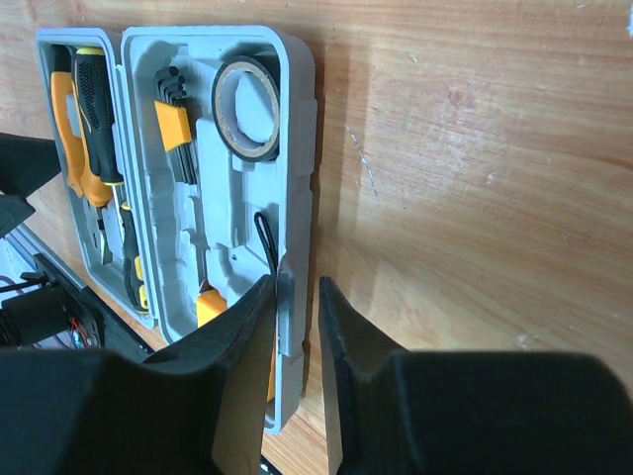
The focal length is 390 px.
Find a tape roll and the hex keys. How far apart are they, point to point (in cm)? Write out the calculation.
Tape roll: pixel (245, 97), depth ~ 16.3 cm
Hex keys: pixel (173, 124), depth ~ 19.9 cm
Offset across the image ~ 4.4 cm
Depth offset = 19.9 - 16.3 = 3.6 cm
Total distance = sqrt(offset across the image**2 + depth offset**2) = sqrt(4.4**2 + 3.6**2) = 5.7 cm
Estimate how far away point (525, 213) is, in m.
0.117
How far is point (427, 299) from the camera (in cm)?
14.9
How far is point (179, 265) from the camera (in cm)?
25.6
